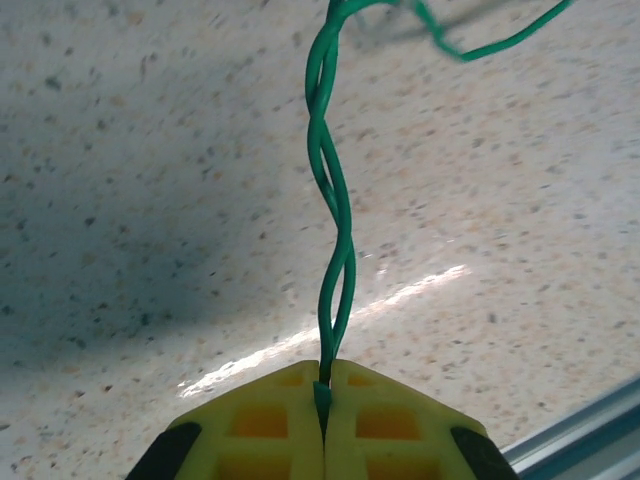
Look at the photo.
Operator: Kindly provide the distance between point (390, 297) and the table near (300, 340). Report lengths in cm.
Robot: 4cm
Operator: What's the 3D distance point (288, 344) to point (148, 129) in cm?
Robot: 8cm
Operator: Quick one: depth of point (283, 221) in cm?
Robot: 13cm
